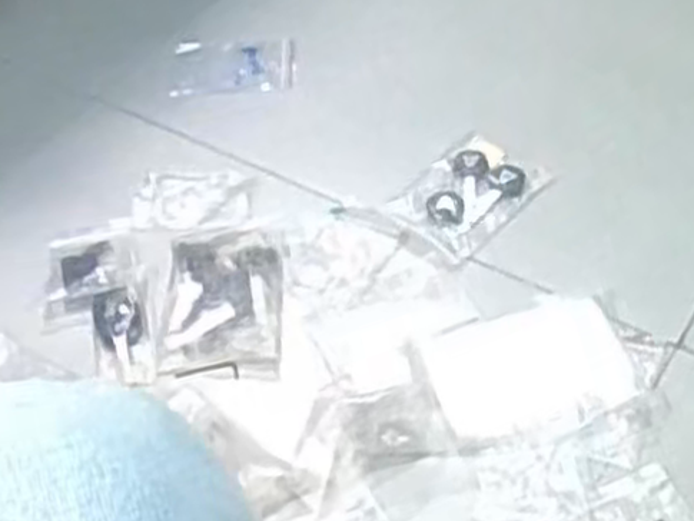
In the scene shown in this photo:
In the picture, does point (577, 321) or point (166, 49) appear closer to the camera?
point (577, 321)

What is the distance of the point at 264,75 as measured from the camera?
1.081 meters

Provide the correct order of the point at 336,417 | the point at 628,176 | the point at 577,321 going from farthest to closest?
the point at 628,176 > the point at 577,321 > the point at 336,417

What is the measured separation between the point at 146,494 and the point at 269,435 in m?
0.499

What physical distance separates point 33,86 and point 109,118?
9.4cm

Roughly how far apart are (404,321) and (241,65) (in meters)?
0.375

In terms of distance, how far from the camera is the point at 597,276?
0.836 meters

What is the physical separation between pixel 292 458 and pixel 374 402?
2.63 inches

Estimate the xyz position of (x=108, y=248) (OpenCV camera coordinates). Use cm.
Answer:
(-19.4, -0.9, 90.4)

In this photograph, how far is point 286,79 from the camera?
3.543ft

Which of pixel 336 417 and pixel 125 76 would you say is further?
pixel 125 76

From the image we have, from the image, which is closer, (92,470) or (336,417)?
(92,470)

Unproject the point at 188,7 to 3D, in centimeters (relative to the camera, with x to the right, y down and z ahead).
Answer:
(-15.8, -25.3, 112.6)

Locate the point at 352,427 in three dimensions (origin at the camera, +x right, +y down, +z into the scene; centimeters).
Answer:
(0.4, 11.4, 74.0)

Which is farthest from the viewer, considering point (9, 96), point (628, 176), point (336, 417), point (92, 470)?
point (9, 96)

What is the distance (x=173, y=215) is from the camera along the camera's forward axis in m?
0.941

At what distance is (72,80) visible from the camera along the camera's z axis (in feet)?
3.544

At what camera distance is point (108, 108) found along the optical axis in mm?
1058

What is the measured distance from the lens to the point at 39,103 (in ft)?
3.517

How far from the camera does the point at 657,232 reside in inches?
34.24

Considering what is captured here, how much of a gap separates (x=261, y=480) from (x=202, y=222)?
26.5cm

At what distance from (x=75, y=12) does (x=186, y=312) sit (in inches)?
16.12

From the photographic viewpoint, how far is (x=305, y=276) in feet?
2.870
